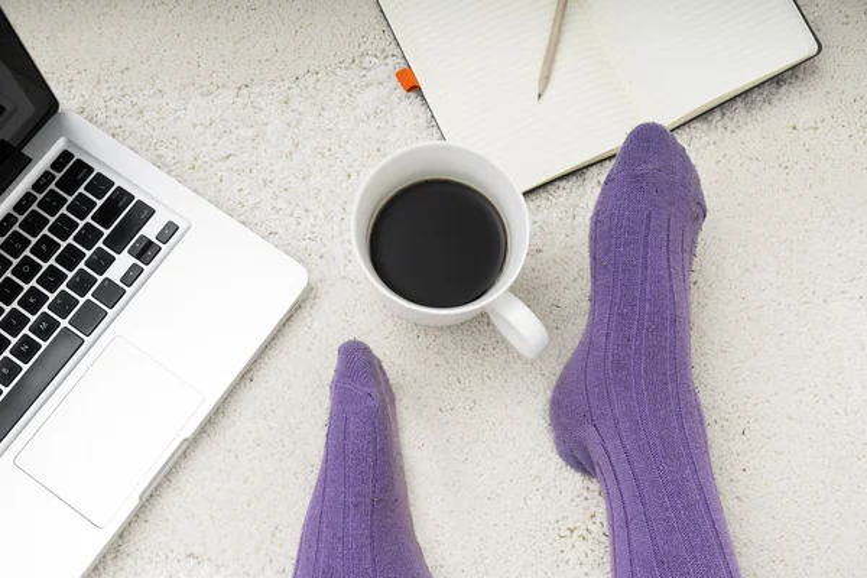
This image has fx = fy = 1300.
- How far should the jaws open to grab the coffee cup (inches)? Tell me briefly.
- Probably around 3.7 inches.
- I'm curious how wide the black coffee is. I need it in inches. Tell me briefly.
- roughly 2.9 inches
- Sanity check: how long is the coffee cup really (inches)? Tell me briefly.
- close to 5.2 inches
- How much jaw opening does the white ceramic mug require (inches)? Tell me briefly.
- 3.6 inches
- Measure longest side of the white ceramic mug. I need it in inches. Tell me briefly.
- Somewhere around 5.1 inches.
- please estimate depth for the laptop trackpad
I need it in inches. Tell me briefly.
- Around 27.9 inches.
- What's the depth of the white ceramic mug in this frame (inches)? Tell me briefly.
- 27.2 inches from the camera.
